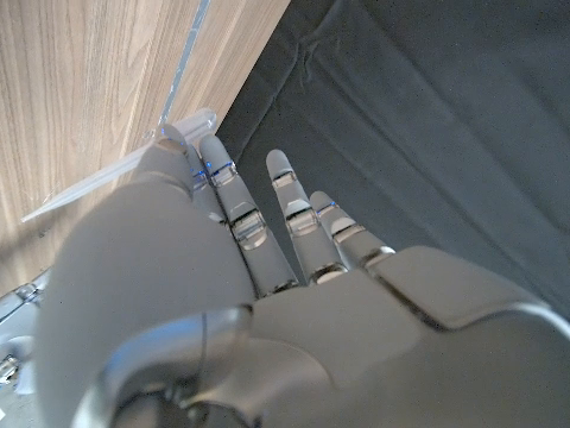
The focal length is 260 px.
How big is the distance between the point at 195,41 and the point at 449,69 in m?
0.428

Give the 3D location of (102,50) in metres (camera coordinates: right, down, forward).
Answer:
(-0.191, -0.157, 0.256)

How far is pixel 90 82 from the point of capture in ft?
0.890

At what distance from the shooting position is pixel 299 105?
0.624 meters

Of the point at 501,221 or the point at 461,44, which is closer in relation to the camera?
the point at 461,44

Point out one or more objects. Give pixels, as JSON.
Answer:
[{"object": "pipette", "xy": [103, 178]}]

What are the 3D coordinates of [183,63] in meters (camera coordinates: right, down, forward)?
(-0.156, -0.209, 0.387)

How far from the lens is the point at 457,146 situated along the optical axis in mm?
554

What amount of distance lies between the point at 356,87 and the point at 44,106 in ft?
1.711

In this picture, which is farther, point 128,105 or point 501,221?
point 501,221

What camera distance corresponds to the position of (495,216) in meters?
0.589

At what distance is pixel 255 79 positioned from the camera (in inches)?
24.94

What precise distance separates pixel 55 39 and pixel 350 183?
1.920 ft

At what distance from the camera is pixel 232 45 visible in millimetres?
470

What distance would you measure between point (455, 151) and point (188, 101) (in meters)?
0.516

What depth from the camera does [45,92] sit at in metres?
0.233

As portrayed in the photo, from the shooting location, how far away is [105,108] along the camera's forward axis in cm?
31.5

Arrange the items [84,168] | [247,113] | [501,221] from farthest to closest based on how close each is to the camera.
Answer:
[247,113], [501,221], [84,168]
